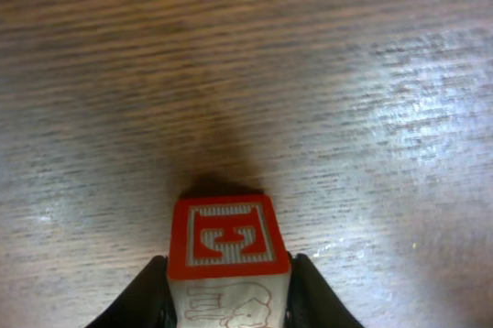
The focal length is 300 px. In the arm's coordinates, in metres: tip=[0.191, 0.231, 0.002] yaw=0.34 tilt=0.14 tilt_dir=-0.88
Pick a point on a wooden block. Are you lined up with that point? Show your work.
Wooden block: at (229, 261)
Where the gripper would land: (209, 241)
Error right in the image ≈ 0.004 m
Error up in the image ≈ 0.020 m (measured parallel to the ground, though from here the point appears below the landing spot)
Image right, in the arm's axes = (cos(yaw), sin(yaw)) = (cos(0.34), sin(0.34)) = (0.943, 0.333)
Image up, in the arm's axes = (-sin(yaw), cos(yaw)) = (-0.333, 0.943)
Move = error right × image right + error up × image up = 0.004 × (0.943, 0.333) + 0.020 × (-0.333, 0.943) = (-0.003, 0.020) m
New position = tip + move = (0.191, 0.231) + (-0.003, 0.020) = (0.188, 0.251) m
Distance to move = √((-0.003)² + 0.020²) = 0.02022 m
Lined up (within 0.02 m)? 0.02022 ≥ 0.02, so no
